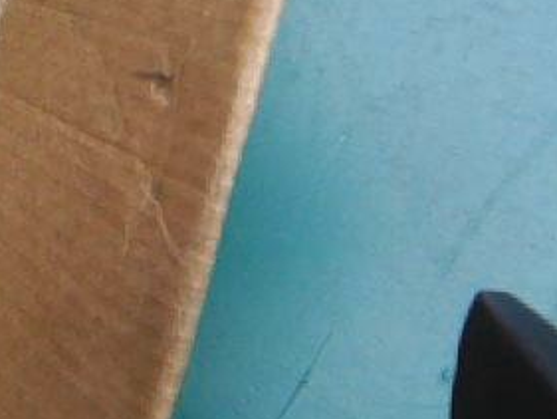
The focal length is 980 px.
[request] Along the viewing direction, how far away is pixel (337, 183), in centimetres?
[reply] It's 26.2 centimetres away.
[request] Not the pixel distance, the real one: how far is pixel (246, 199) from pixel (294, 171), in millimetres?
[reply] Somewhere around 15 millimetres.
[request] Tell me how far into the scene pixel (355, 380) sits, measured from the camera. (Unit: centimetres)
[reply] 26.9 centimetres.
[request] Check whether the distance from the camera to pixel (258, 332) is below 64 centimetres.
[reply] Yes
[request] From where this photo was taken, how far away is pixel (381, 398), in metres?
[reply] It's about 0.270 metres away.
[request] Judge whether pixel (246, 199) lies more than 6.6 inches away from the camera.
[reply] Yes
